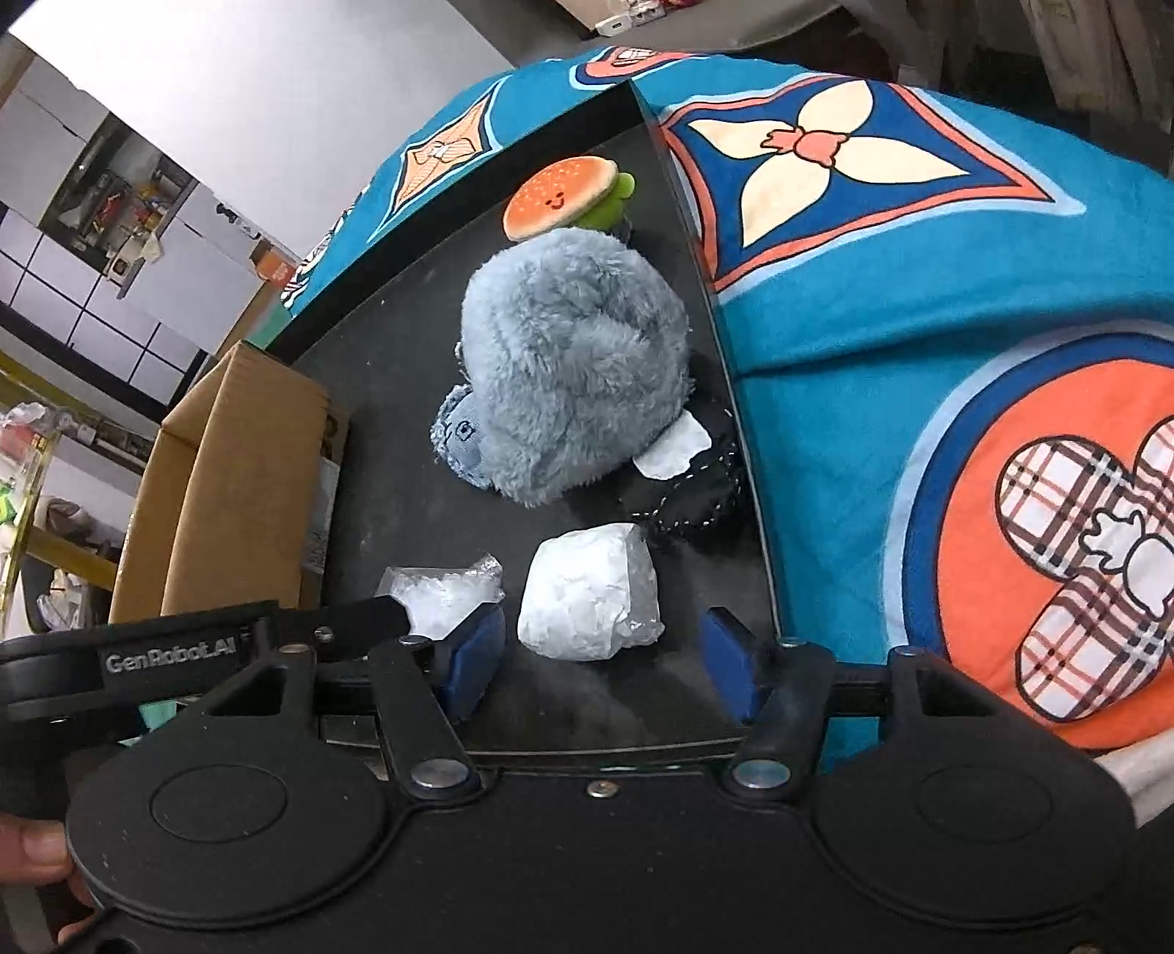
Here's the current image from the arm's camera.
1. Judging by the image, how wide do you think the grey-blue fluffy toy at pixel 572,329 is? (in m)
0.076 meters
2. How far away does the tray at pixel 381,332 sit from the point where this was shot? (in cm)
37.6 centimeters
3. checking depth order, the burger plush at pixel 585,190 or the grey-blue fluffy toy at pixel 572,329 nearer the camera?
The grey-blue fluffy toy
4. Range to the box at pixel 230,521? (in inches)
9.4 inches
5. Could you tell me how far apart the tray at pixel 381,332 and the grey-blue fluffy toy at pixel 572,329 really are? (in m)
0.273 meters
